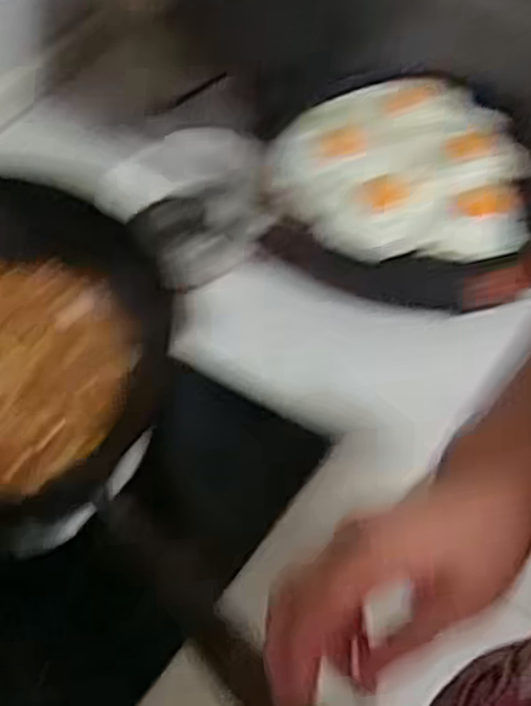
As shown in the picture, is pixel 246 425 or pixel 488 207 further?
pixel 488 207

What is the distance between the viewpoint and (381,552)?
1.113 feet

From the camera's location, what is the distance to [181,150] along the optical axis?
90.2 centimetres

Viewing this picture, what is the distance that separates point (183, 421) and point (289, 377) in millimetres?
115

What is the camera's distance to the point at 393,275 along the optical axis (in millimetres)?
848

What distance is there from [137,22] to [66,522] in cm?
74.7

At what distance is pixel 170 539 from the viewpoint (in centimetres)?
67.4

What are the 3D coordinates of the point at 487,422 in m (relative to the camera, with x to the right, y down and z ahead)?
(0.104, 0.035, 0.425)

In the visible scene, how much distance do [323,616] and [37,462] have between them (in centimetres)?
34.6

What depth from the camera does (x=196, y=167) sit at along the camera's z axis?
905mm

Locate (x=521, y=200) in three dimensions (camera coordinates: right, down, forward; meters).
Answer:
(0.236, -0.138, 0.880)

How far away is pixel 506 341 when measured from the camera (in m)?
0.840

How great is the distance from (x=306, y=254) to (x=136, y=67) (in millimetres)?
511

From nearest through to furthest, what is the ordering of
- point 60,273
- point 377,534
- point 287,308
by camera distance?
point 377,534 < point 60,273 < point 287,308

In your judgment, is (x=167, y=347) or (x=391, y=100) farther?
(x=391, y=100)

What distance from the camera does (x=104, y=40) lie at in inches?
45.16

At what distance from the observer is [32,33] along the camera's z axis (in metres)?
1.084

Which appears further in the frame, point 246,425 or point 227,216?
point 227,216

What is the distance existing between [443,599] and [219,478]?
39.3 centimetres

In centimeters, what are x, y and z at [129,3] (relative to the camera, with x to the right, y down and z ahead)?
(-17.5, -43.1, 113.8)

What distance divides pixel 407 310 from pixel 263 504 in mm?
259

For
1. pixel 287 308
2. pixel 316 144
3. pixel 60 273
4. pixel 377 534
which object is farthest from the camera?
pixel 316 144

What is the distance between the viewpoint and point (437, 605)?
0.330 metres
